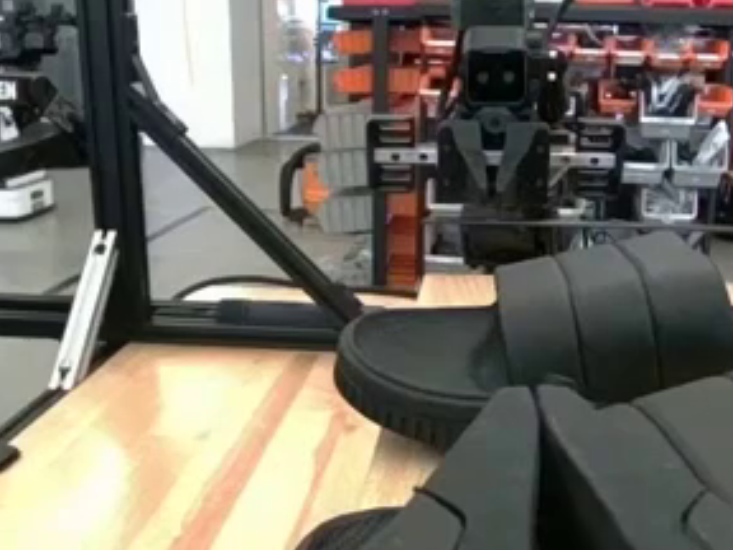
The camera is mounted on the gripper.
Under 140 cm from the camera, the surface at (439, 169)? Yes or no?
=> yes
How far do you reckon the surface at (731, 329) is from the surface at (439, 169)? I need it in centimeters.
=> 37.2 cm
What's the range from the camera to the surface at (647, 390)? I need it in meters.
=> 0.255 m
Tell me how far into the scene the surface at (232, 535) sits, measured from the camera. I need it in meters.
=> 0.472 m
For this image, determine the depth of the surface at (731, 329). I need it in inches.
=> 9.8 in
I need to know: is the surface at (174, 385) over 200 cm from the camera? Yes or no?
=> no
